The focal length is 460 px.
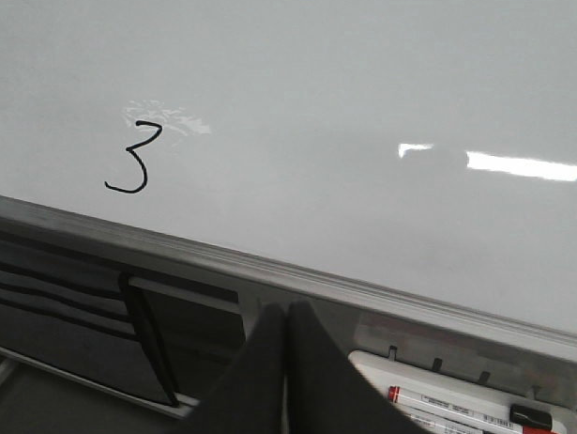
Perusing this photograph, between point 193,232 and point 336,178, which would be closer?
point 336,178

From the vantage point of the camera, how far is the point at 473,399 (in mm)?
411

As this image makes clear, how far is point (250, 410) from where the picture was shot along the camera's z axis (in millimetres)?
70

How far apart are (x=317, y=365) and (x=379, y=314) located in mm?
251

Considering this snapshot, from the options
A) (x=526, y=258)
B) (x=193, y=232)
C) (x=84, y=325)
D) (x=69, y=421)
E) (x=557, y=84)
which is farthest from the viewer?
(x=69, y=421)

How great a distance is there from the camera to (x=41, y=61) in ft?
1.257

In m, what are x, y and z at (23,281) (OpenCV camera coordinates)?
(-0.319, 0.077, 0.561)

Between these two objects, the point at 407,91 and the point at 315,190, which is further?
the point at 315,190

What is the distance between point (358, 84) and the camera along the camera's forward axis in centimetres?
30.5

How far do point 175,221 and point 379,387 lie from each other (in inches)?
9.39

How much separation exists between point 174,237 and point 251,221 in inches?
2.73

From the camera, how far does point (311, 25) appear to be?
308mm

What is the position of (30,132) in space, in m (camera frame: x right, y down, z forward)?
(-0.221, -0.072, 0.397)

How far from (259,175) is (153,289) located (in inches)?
8.79

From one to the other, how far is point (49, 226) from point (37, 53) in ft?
0.477

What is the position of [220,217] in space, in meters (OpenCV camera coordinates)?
(-0.053, 0.000, 0.353)

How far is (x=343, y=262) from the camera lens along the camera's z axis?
328mm

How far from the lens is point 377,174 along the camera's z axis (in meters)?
0.310

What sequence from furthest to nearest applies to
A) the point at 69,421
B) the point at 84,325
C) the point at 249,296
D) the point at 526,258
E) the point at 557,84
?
the point at 69,421 → the point at 84,325 → the point at 249,296 → the point at 526,258 → the point at 557,84

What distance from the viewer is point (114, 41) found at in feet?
1.179

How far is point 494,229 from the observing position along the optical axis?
293mm

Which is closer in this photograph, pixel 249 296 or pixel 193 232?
pixel 193 232

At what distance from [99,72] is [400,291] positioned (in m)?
0.286
